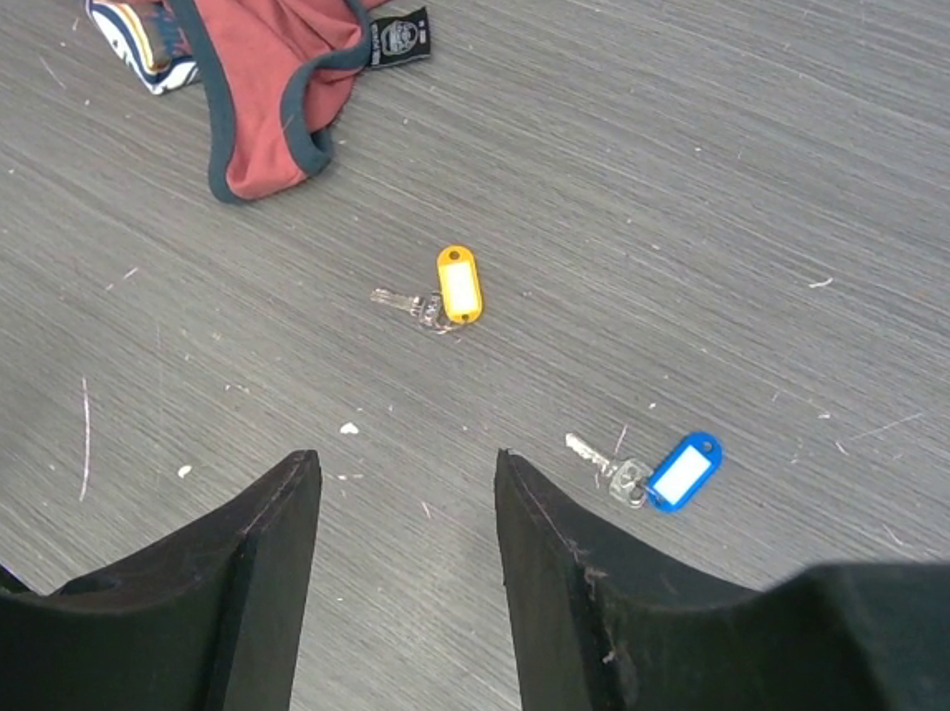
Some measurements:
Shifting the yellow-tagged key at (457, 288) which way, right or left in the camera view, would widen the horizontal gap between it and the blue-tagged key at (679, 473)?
left
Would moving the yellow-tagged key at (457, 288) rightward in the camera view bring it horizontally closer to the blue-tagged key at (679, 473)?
yes
